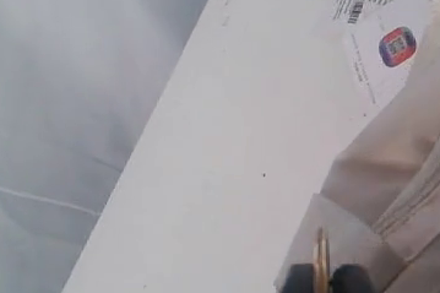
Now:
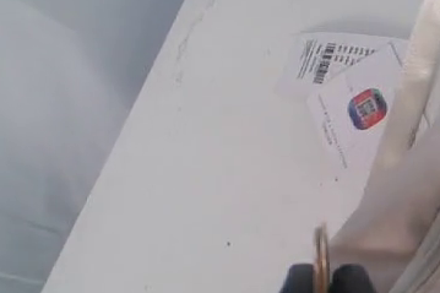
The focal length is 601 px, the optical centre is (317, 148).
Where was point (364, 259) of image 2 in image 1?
[374, 175]
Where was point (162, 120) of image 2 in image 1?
[206, 62]
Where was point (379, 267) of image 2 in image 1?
[385, 179]
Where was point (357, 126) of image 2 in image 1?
[386, 64]
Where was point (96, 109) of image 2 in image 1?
[147, 53]
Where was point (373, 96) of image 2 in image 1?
[403, 34]
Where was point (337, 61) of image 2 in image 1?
[371, 2]
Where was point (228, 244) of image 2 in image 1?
[263, 176]
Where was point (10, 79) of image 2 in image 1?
[68, 21]
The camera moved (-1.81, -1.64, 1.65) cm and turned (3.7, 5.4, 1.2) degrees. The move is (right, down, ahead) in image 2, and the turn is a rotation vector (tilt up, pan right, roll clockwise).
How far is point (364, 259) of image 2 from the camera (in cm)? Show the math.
In image 1: (374, 175)
Lens distortion: small
Without the rotation = (374, 175) rotated by (-3.7, -5.4, -1.2) degrees = (318, 213)
Parallax in x = 318 - 364 = -46 px
Pixels from centre = 318 - 317 = 1 px
Depth = (focal length × move right - pixels from centre × move ahead) / parallax = (601 × (-1.81) - 1 × 1.65) / (-46) = (-1087.81 - 1.65) / (-46) = -1089.46 / (-46) = 23.7 cm
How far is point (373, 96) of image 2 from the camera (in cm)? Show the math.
In image 1: (403, 34)
Lens distortion: small
Without the rotation = (403, 34) rotated by (-3.7, -5.4, -1.2) degrees = (343, 73)
Parallax in x = 343 - 373 = -30 px
Pixels from centre = 343 - 317 = 26 px
Depth = (focal length × move right - pixels from centre × move ahead) / parallax = (601 × (-1.81) - 26 × 1.65) / (-30) = (-1087.81 - 42.9) / (-30) = -1130.71 / (-30) = 37.7 cm
